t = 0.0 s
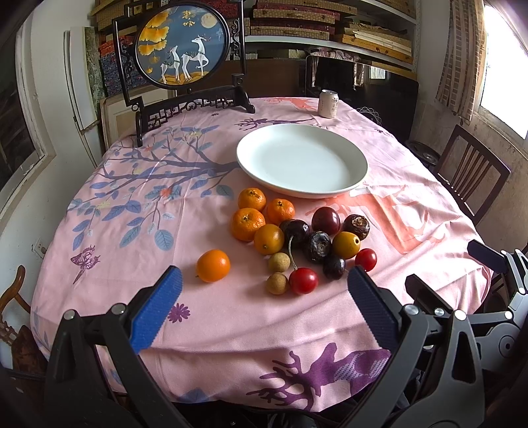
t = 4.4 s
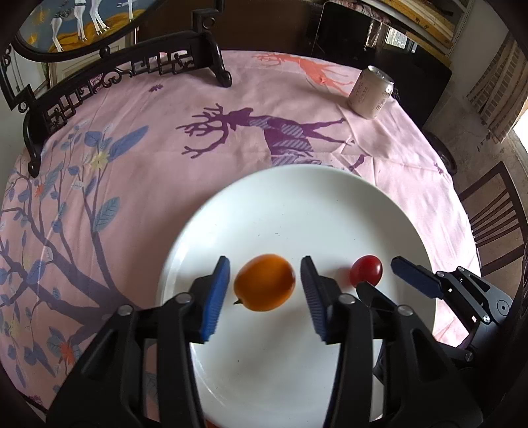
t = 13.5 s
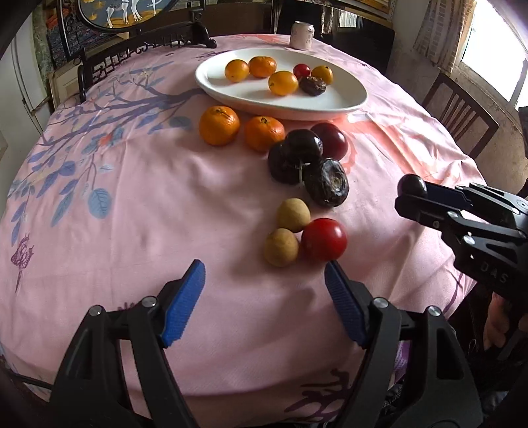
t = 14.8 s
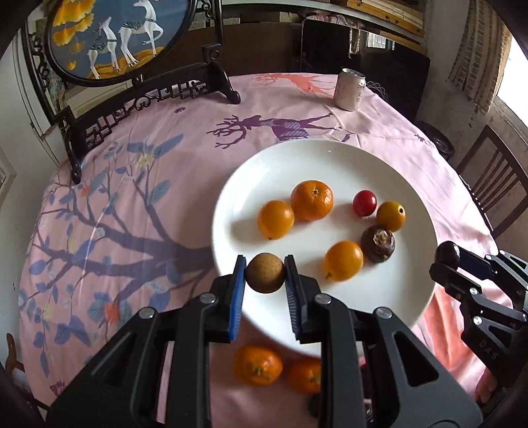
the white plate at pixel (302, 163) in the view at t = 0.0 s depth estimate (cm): 38.9
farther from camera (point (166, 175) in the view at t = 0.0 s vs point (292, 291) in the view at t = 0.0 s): point (166, 175) in the view at t = 0.0 s
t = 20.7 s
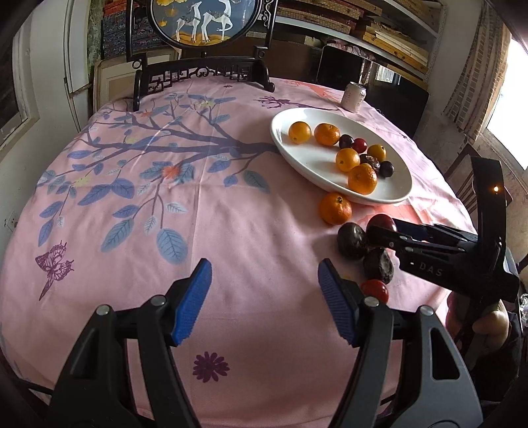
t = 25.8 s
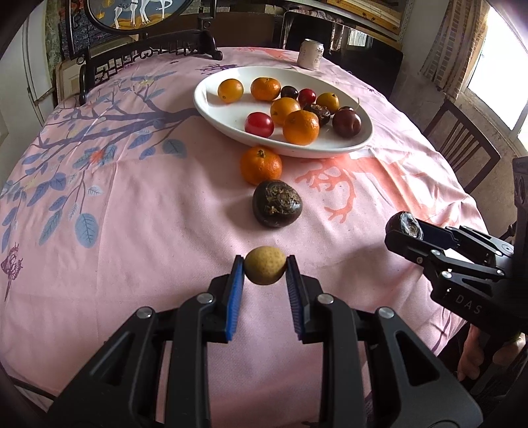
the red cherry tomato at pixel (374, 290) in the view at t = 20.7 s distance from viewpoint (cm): 15.4
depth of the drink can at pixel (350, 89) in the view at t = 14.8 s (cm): 35.0
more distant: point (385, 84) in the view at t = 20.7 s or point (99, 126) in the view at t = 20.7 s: point (385, 84) in the view at t = 20.7 s
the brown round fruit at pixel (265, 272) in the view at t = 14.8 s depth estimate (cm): 10.5
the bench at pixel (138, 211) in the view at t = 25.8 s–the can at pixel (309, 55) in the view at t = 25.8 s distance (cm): 55.5
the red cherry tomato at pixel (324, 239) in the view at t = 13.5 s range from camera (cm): 11.9
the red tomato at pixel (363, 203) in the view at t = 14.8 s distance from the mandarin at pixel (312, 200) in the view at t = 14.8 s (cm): 6.6
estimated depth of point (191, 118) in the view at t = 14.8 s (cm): 35.2
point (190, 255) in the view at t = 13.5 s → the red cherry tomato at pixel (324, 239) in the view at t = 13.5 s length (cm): 9.0
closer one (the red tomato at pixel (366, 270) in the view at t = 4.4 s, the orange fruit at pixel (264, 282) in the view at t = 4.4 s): orange fruit
